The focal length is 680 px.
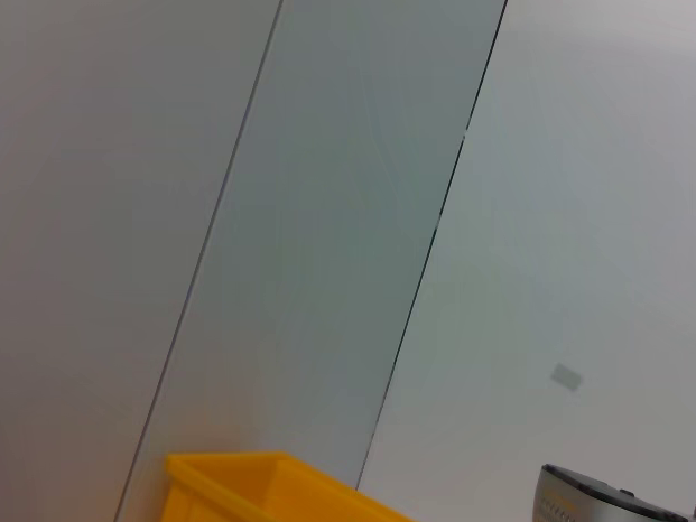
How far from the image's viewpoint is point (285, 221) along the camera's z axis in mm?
573

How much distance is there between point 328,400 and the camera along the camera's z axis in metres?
0.712

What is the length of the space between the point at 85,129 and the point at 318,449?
44.1 centimetres

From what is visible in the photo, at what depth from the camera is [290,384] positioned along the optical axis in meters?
0.638

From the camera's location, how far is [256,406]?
59.9cm

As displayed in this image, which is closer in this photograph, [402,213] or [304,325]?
[304,325]

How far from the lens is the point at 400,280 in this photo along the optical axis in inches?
31.30

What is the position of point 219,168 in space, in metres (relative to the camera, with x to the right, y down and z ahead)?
(-0.093, -0.067, 0.492)

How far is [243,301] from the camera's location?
55.0 cm

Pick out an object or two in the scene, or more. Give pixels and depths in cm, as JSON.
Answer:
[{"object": "yellow bin", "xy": [269, 494], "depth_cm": 59.6}]

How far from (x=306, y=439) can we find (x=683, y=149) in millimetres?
501

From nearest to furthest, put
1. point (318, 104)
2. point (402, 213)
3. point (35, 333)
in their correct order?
point (35, 333), point (318, 104), point (402, 213)

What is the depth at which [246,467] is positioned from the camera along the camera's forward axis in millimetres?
565

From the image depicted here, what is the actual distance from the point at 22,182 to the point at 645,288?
0.610 metres

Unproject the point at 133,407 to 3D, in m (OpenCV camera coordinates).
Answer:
(-0.148, 0.101, 0.472)

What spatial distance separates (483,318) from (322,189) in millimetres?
292

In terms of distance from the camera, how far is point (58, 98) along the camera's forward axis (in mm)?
374

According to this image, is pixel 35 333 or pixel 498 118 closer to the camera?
pixel 35 333
